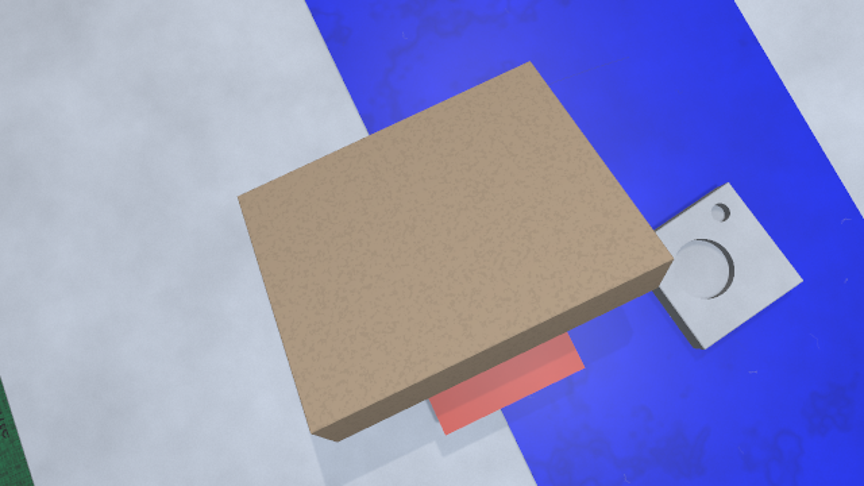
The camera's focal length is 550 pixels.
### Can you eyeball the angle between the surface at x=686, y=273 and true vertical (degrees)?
90

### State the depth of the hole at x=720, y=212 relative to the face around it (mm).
6

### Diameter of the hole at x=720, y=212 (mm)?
10

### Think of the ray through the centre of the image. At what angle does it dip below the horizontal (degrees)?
83

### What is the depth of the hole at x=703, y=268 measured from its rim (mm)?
6

